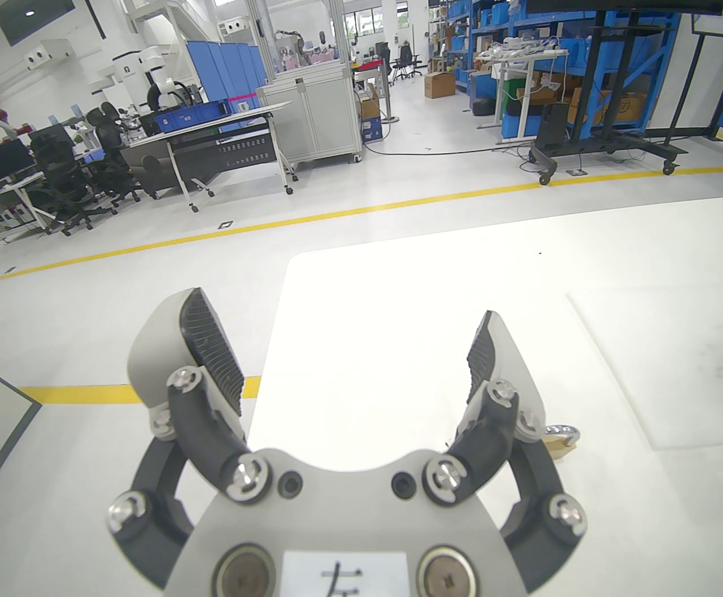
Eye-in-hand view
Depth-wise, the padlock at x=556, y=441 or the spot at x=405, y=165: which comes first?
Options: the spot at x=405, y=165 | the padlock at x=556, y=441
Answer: the padlock at x=556, y=441
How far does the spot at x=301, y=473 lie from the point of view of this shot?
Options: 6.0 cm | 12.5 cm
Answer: 6.0 cm
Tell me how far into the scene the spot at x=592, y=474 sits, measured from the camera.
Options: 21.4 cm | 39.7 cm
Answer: 21.4 cm
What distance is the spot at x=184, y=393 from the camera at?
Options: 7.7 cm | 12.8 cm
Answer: 7.7 cm
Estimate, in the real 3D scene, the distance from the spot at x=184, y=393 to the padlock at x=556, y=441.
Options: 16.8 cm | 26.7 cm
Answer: 26.7 cm
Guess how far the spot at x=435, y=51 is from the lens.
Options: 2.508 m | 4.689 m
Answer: 4.689 m
